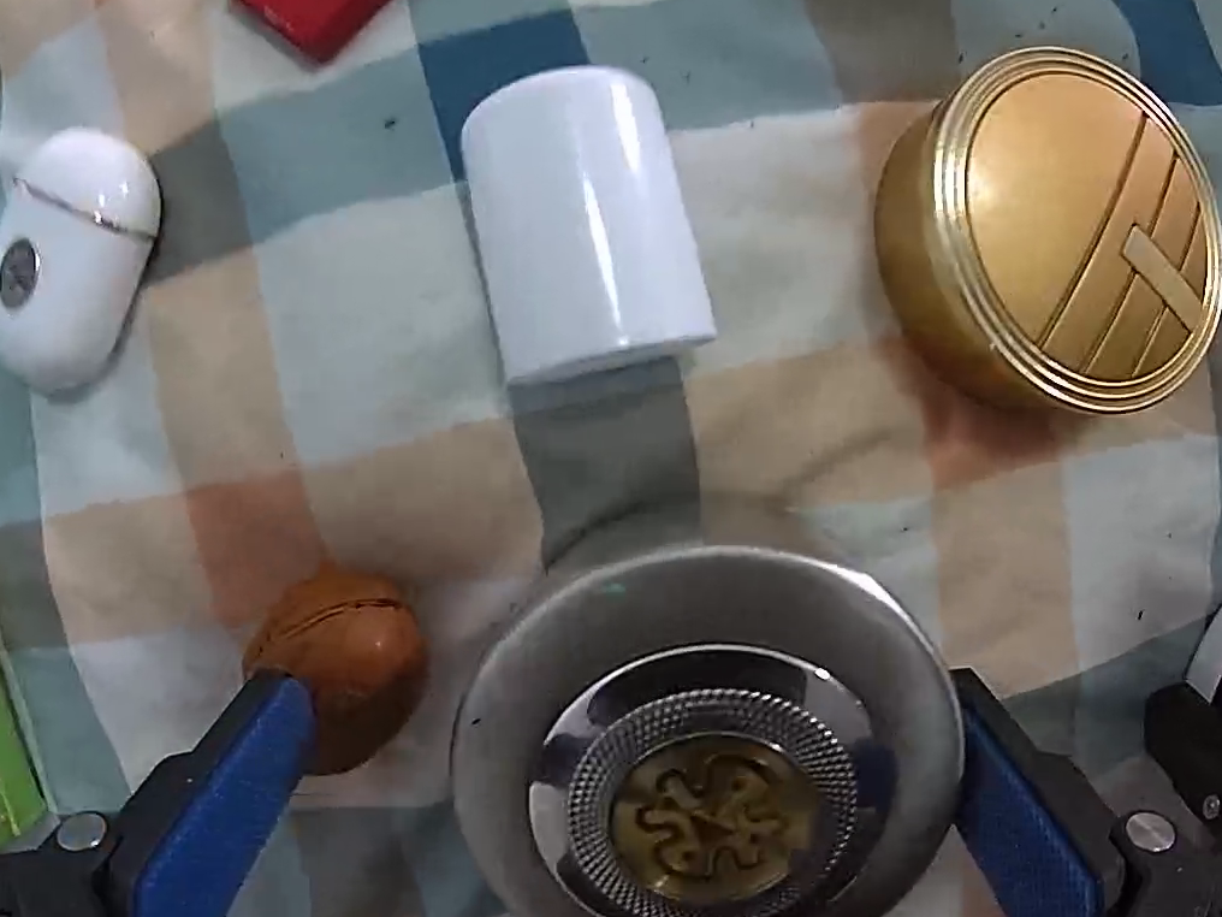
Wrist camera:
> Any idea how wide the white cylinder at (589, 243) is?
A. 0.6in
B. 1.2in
B. 1.2in
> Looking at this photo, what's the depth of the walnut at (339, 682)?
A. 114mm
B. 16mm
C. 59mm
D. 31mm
A. 114mm
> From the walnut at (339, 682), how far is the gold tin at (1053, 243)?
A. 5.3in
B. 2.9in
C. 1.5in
A. 5.3in
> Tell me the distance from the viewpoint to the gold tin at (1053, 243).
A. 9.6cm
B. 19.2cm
A. 9.6cm
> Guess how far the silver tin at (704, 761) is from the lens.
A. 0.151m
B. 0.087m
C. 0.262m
B. 0.087m
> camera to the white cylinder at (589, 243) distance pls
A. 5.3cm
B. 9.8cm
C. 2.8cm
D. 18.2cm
B. 9.8cm
